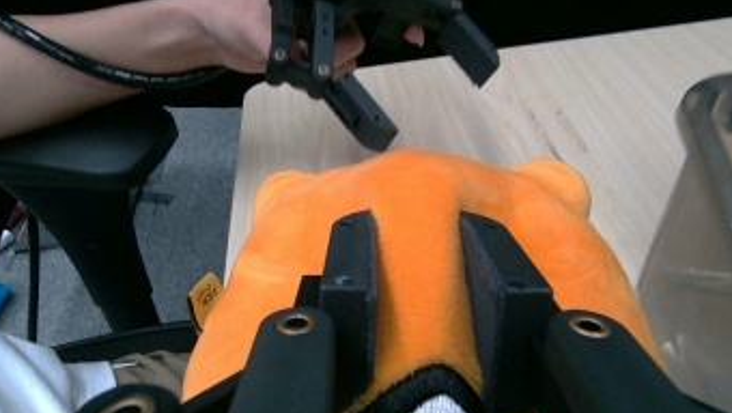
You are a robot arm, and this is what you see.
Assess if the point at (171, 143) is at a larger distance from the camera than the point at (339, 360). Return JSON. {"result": true}
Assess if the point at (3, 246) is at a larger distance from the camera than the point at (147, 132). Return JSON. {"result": true}
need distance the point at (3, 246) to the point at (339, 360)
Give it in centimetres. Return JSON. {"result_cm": 157.2}
